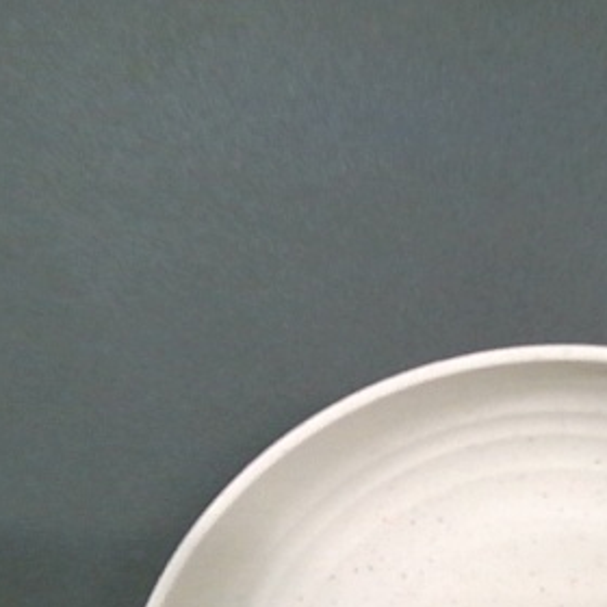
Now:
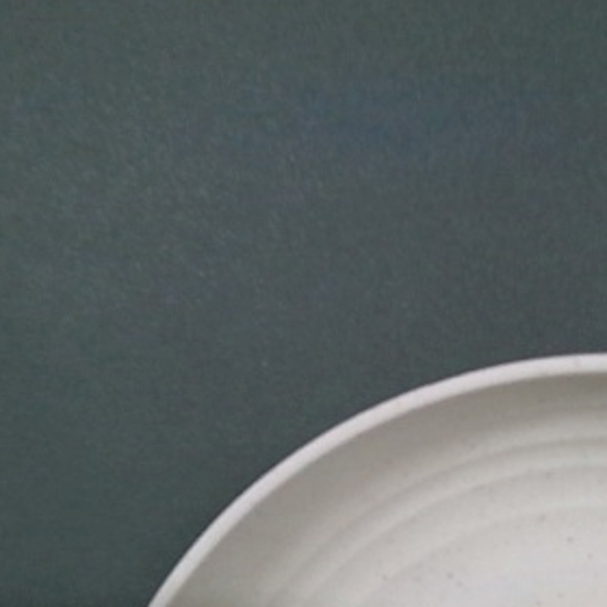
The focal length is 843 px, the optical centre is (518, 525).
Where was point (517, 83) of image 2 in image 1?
[524, 93]
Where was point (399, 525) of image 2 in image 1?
[400, 475]
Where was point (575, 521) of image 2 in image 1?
[550, 480]
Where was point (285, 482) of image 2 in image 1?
[309, 434]
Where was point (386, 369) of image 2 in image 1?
[394, 337]
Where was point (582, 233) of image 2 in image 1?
[572, 231]
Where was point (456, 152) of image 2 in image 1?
[467, 150]
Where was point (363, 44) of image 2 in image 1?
[389, 44]
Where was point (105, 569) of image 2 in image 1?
[131, 497]
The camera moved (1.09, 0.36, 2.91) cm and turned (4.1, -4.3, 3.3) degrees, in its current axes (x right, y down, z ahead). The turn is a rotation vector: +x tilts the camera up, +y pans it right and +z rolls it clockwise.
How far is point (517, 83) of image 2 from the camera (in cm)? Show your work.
Same point in image 1: (524, 93)
Lens distortion: small
With the camera's turn undone = (524, 93) rotated by (-4.1, 4.3, -3.3) degrees = (564, 164)
Shift in y = 164 - 83 = 81 px
Pixels from centre = 164 - 525 = -361 px
Depth = (focal length * move down - pixels from centre * move ahead) / shift = (843 * 0.36 - (-361) * 2.91) / 81 = (303.48 - (-1050.51)) / 81 = 1353.99 / 81 = 16.7 cm
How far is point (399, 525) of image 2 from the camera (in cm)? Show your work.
Same point in image 1: (400, 475)
Lens distortion: small
With the camera's turn undone = (400, 475) rotated by (-4.1, 4.3, -3.3) degrees = (463, 541)
Shift in x = 463 - 399 = 64 px
Pixels from centre = 463 - 518 = -55 px
Depth = (focal length * move right - pixels from centre * move ahead) / shift = (843 * 1.09 - (-55) * 2.91) / 64 = (918.87 - (-160.05)) / 64 = 1078.92 / 64 = 16.9 cm
